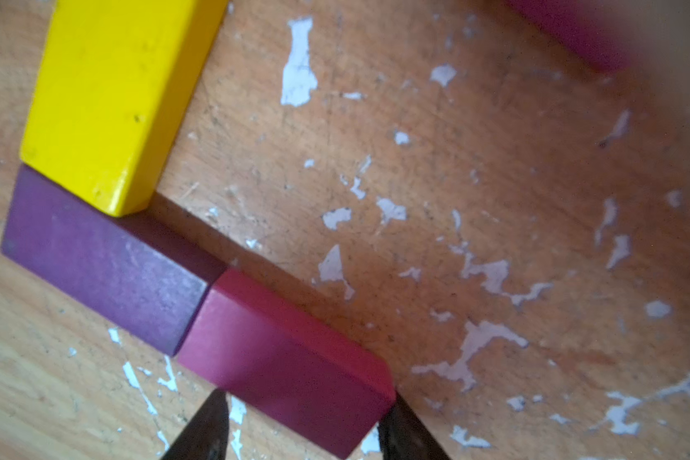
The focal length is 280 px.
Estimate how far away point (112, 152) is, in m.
0.07
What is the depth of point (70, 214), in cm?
7.8
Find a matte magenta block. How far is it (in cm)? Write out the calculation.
Position in the image: (257, 346)
Edges: (199, 311), (379, 419)
Apparent size = sqrt((379 - 199)**2 + (419 - 311)**2) = 210 px
Real size ~ 6.0 cm
Distance = focal length * real size / apparent size = 280 * 6.0 / 210 = 8.0 cm
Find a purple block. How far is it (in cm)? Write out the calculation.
Position in the image: (135, 272)
Edges: (13, 196), (197, 309)
Apparent size = sqrt((197 - 13)**2 + (309 - 196)**2) = 216 px
Real size ~ 5.9 cm
Distance = focal length * real size / apparent size = 280 * 5.9 / 216 = 7.6 cm
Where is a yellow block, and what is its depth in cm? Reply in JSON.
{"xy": [124, 56], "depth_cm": 6.7}
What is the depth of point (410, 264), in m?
0.09
